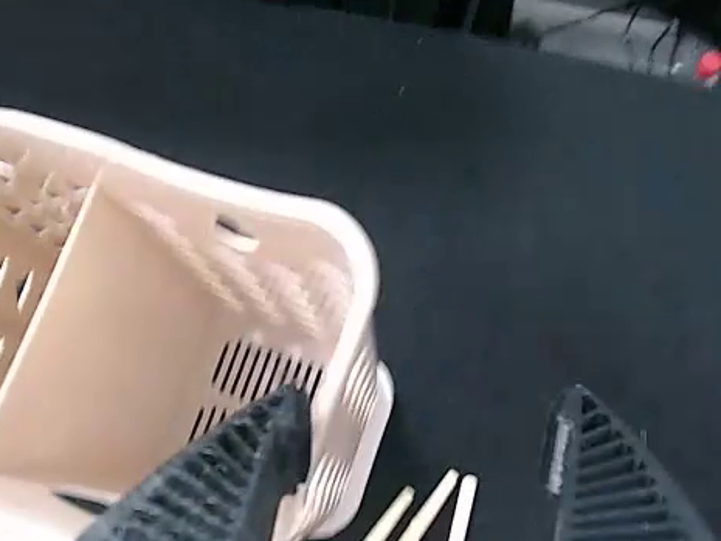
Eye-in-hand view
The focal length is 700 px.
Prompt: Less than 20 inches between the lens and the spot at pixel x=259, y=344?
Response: Yes

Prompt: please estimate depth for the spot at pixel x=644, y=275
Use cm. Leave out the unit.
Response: 30.5

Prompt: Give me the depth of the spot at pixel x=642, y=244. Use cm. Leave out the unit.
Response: 31.1

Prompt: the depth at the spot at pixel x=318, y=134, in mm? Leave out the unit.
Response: 341

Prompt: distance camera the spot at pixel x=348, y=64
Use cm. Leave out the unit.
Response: 35.6

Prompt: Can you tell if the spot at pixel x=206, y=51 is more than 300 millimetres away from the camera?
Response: Yes

